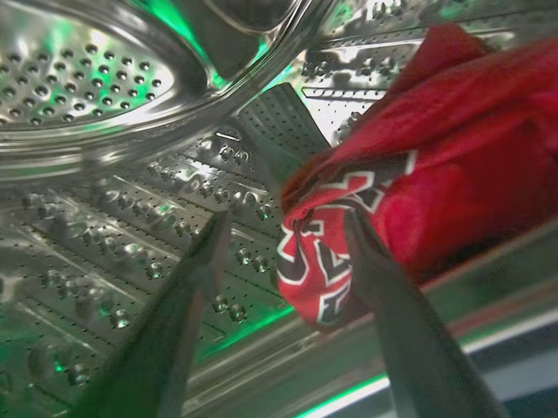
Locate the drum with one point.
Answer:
(97, 243)

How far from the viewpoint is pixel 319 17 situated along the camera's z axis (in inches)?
11.31

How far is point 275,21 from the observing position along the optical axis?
294 millimetres

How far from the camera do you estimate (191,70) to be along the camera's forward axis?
30.5 cm

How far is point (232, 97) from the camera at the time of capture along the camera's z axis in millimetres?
331

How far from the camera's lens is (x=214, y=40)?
29.0 cm

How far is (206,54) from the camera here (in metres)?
0.299
